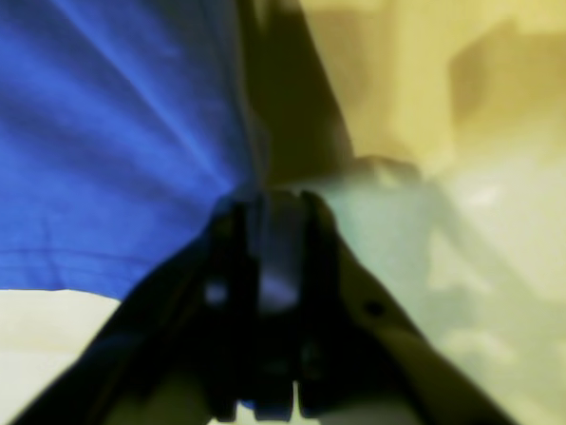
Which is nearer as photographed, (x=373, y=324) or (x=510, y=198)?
(x=373, y=324)

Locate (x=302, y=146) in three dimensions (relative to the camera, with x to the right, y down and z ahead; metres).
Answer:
(0.006, -0.020, 0.161)

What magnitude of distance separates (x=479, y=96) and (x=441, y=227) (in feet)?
0.130

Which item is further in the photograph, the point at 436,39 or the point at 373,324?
the point at 436,39

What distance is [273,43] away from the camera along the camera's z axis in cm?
15.2

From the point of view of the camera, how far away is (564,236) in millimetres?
155

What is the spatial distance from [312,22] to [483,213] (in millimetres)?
75

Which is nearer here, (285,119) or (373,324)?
(373,324)

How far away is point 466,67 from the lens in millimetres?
144

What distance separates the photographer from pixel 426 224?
161mm

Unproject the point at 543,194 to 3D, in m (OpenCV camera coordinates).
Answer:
(0.075, -0.005, 0.152)

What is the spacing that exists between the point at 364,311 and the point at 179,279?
3.2cm

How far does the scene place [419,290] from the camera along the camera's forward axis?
0.169 metres

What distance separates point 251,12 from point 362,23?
3.1 cm

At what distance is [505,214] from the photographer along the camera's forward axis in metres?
0.156

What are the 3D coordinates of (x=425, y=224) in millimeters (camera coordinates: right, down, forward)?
(44, 4, 162)

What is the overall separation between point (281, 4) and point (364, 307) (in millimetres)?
99

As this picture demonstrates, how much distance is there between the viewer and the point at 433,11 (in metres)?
0.141

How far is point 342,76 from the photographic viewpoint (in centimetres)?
15.2

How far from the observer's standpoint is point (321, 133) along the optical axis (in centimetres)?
15.9
